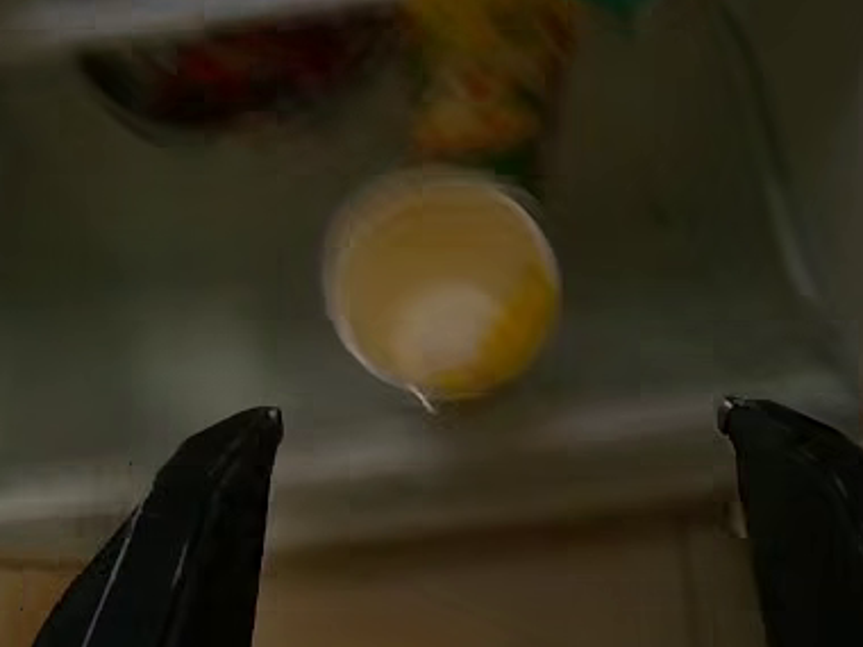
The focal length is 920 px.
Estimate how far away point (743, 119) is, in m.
0.459
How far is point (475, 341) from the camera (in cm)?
33.8
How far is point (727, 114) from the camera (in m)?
0.463
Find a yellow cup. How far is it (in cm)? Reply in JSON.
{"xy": [439, 273], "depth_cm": 34.9}
